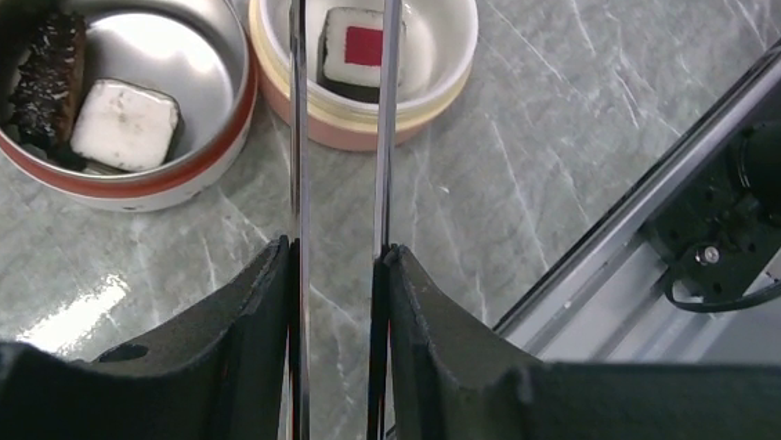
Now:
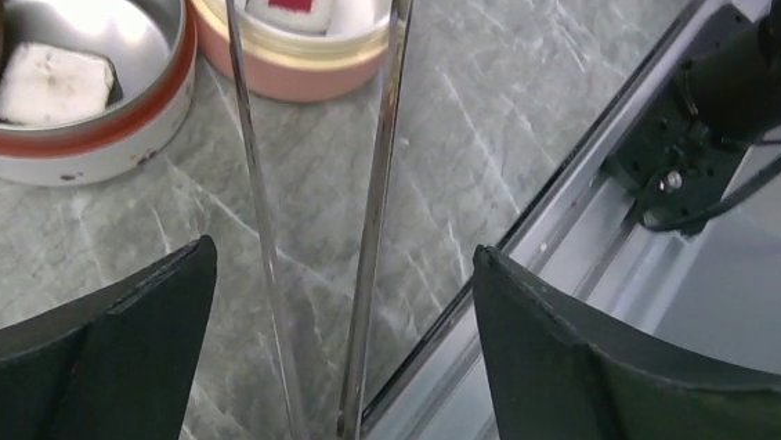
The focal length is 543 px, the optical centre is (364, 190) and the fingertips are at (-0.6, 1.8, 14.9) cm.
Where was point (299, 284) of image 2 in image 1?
[327, 321]
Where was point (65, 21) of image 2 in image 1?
[138, 51]
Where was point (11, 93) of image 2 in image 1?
[87, 129]
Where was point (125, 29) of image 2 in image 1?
[191, 59]
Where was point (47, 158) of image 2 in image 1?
[115, 198]
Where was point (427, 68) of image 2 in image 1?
[477, 115]
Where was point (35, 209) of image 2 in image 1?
[99, 228]
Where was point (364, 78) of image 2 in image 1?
[410, 134]
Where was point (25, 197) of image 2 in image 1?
[92, 216]
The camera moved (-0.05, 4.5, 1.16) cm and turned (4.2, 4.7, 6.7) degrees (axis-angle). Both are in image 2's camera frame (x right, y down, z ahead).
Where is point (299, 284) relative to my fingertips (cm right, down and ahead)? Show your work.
In image 1: (327, 321)
Lens distortion: small
Corrected for the turn = (327, 321) rotated by (-4.2, -4.7, -6.7) degrees = (299, 371)
Shift in y = 371 - 284 = 87 px
Pixels from centre = 371 - 190 = 181 px
Depth = (focal length * move down - pixels from centre * move ahead) / shift = (543 * 4.5 - 181 * 1.16) / 87 = (2443.5 - 209.96) / 87 = 2233.54 / 87 = 25.7 cm
Right of the camera = (x - centre x) * depth / focal length = (299 - 364) * 25.7 / 543 = -3.1 cm
Down from the camera = (y - centre y) * depth / focal length = (284 - 190) * 25.7 / 543 = 4.4 cm
Offset = (right, down, depth) - fingertips = (-3.1, 4.4, 25.7) - (-0.6, 1.8, 14.9) = (-2.5, 2.6, 10.8) cm
Would closing now pinch that exact spot? no
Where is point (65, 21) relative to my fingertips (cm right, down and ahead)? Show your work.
In image 1: (138, 51)
Lens distortion: small
Corrected for the turn = (138, 51) rotated by (-4.2, -4.7, -6.7) degrees = (75, 118)
Shift in y = 118 - 21 = 97 px
Pixels from centre = 118 - 190 = -72 px
Depth = (focal length * move down - pixels from centre * move ahead) / shift = (543 * 4.5 - (-72) * 1.16) / 97 = (2443.5 - (-83.52)) / 97 = 2527.02 / 97 = 26.1 cm
Right of the camera ≈ -14.6 cm
Down from the camera ≈ -8.2 cm
Offset = (right, down, depth) - fingertips = (-14.6, -8.2, 26.1) - (-0.6, 1.8, 14.9) = (-14.0, -10.0, 11.2) cm
Would closing now pinch that exact spot? no
